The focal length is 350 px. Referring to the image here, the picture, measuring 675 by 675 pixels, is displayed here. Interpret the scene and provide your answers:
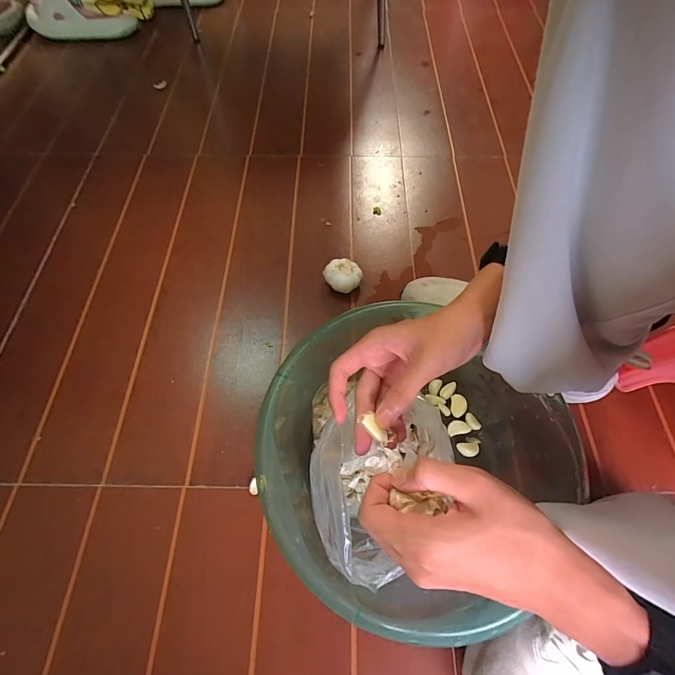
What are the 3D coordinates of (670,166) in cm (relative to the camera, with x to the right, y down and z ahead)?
(11.5, -5.9, 12.2)

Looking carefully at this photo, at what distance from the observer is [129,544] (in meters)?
0.396

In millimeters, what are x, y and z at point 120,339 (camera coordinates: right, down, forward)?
(-315, 3, 514)

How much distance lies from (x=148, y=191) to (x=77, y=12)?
69.5 centimetres

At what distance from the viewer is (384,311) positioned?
40.6cm

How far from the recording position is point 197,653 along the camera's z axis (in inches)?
13.98

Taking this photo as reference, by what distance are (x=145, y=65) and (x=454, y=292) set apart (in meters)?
1.155

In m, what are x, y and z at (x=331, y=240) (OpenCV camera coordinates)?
(-0.009, -0.165, 0.600)

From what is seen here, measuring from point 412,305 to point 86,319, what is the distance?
0.465m

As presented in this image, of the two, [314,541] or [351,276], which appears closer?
[314,541]

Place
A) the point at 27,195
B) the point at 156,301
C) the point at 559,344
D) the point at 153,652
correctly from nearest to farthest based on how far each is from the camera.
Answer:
the point at 559,344
the point at 153,652
the point at 156,301
the point at 27,195

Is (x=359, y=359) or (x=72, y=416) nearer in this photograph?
(x=359, y=359)

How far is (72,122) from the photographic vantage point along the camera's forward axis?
1.050 metres

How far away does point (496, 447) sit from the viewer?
43.0cm

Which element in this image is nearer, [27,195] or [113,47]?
[27,195]

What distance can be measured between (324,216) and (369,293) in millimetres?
174

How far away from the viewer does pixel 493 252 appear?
32.8 centimetres

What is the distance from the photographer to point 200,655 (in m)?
0.354

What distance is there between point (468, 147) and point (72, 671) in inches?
37.58

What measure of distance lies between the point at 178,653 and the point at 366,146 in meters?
0.818

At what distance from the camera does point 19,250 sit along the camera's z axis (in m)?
0.799

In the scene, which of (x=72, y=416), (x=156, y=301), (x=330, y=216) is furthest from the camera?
(x=330, y=216)

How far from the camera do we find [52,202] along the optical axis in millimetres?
789
